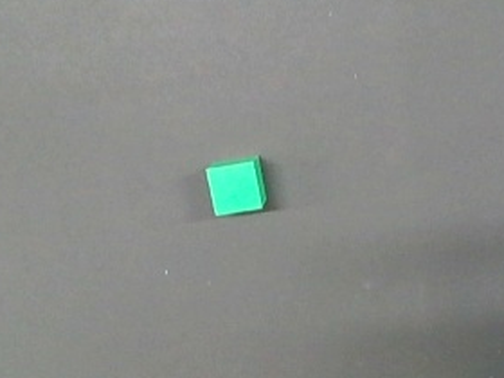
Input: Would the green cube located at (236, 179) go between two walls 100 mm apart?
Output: Yes.
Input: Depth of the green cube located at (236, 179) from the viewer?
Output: Roughly 52.0 cm.
